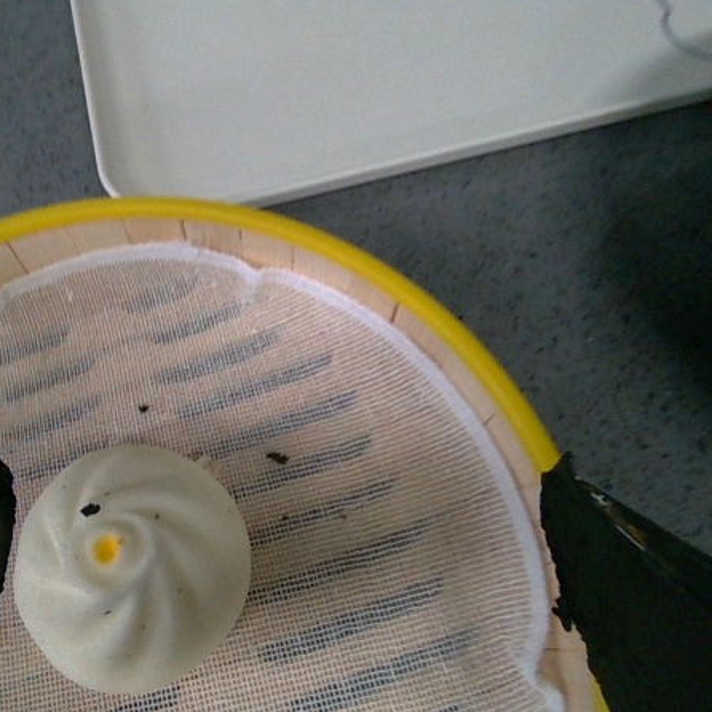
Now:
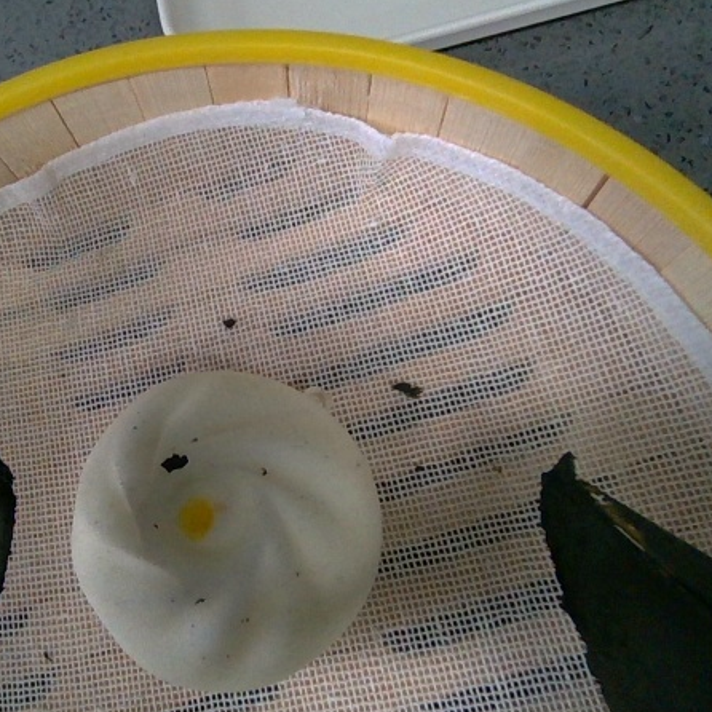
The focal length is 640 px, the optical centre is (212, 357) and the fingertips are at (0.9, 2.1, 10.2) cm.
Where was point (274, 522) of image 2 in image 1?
[162, 552]
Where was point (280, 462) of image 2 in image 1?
[169, 508]
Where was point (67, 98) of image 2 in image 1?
[19, 240]
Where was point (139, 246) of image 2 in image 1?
[74, 349]
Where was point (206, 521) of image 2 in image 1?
[112, 551]
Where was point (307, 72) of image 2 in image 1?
[196, 224]
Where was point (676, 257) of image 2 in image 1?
[446, 358]
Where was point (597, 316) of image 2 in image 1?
[410, 400]
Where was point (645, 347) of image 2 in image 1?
[440, 422]
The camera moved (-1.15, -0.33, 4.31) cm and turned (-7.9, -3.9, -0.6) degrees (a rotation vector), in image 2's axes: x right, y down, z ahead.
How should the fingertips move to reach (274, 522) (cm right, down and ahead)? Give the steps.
In image 1: (162, 552)
Lens distortion: small
Without the rotation = (162, 552) rotated by (7.9, 3.9, 0.6) degrees = (205, 458)
Parallax in x = 205 - 274 = -69 px
Pixels from centre = 205 - 212 = -7 px
Depth = (focal length * move right - pixels from centre * move ahead) / parallax = (640 * (-1.15) - (-7) * 4.31) / (-69) = (-736 - (-30.17)) / (-69) = -705.83 / (-69) = 10.2 cm
Right of the camera = (x - centre x) * depth / focal length = (274 - 212) * 10.2 / 640 = 1.0 cm
Down from the camera = (y - centre y) * depth / focal length = (522 - 357) * 10.2 / 640 = 2.6 cm
Offset = (right, down, depth) - fingertips = (1.0, 2.6, 10.2) - (0.9, 2.1, 10.2) = (0.1, 0.5, 0.0) cm
Would closing now pinch that exact spot? yes
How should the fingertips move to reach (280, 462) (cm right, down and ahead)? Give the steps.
In image 1: (169, 508)
Lens distortion: small
Without the rotation = (169, 508) rotated by (7.9, 3.9, 0.6) degrees = (212, 417)
Parallax in x = 212 - 280 = -68 px
Pixels from centre = 212 - 212 = 0 px
Depth = (focal length * move right - pixels from centre * move ahead) / parallax = (640 * (-1.15) - 0 * 4.31) / (-68) = (-736 - 0) / (-68) = -736 / (-68) = 10.8 cm
Right of the camera = (x - centre x) * depth / focal length = (280 - 212) * 10.8 / 640 = 1.1 cm
Down from the camera = (y - centre y) * depth / focal length = (462 - 357) * 10.8 / 640 = 1.8 cm
Offset = (right, down, depth) - fingertips = (1.1, 1.8, 10.8) - (0.9, 2.1, 10.2) = (0.2, -0.3, 0.6) cm
Would closing now pinch that exact spot? maybe
